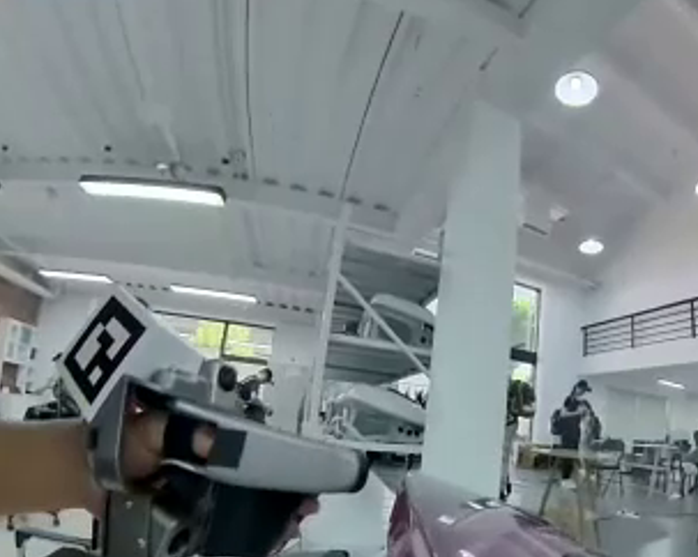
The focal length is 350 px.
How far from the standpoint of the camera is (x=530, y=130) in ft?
17.308

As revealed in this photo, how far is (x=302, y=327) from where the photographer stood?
6.319 meters

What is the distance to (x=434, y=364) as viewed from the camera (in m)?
1.332

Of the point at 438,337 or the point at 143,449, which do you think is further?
the point at 438,337

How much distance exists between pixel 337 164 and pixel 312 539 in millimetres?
2471

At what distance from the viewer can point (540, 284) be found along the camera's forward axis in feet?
24.285

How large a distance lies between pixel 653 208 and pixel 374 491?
805.8 centimetres

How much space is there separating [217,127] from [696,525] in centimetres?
519.8

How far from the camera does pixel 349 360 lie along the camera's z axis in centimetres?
189.3

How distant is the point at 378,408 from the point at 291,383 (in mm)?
4623

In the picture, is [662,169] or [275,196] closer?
[275,196]

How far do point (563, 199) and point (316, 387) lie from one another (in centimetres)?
702.3

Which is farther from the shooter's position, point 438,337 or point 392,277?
point 392,277

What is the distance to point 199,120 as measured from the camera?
8.251 feet

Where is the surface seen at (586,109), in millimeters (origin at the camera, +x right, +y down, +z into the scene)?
(3391, -2896, 4631)

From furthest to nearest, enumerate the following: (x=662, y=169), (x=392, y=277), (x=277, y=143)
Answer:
(x=662, y=169) > (x=277, y=143) > (x=392, y=277)

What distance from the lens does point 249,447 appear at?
0.157 meters

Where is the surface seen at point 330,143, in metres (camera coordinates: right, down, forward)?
(-0.150, -0.947, 2.574)

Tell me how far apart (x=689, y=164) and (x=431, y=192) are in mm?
6120

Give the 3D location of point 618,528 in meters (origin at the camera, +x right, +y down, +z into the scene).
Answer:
(2.244, 2.062, 1.831)

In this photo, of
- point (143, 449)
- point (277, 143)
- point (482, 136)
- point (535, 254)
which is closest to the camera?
point (143, 449)

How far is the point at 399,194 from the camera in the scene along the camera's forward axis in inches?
117.01

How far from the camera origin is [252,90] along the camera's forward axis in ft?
7.286
